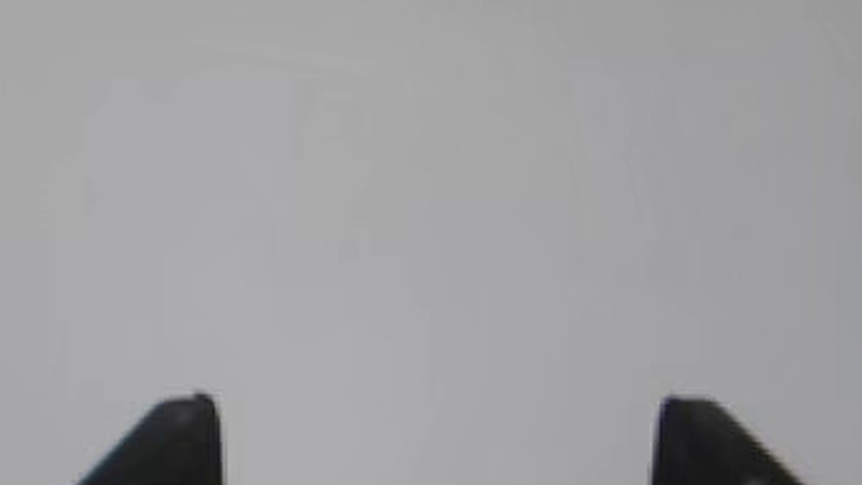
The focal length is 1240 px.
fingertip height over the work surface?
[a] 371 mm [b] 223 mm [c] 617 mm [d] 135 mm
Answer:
[b] 223 mm
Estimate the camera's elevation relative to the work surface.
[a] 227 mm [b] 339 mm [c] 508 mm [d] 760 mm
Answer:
[b] 339 mm
